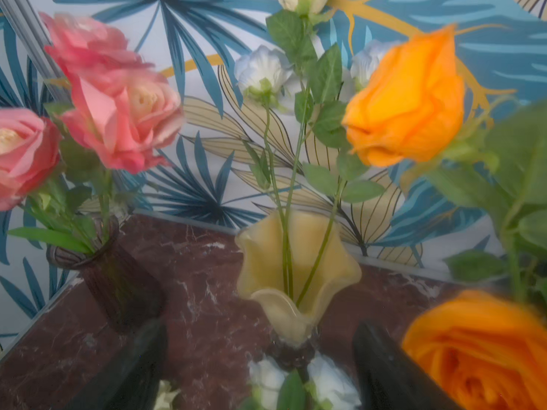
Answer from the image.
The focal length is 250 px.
Input: If the camera focused exactly on the orange rose near [403, 118], would the cream vase be blurred because it lies behind the focus or in front of the focus?
Output: behind the focus
Input: If objects are stored in an array ordered by image column, with index 0 at the left, which gets index 0: the cream vase or the orange rose near [403, 118]?
Output: the cream vase
Input: In a camera coordinate system whose z axis points into the scene, would the orange rose near [403, 118] sit at a higher z than the cream vase?
Output: no
Input: From this camera angle, which side of the cream vase should you search to find the orange rose near [403, 118]: right or left?
Output: right
Input: If detections are sorted by top-left-origin y in ascending order, which comes first, the cream vase or the orange rose near [403, 118]?
Output: the orange rose
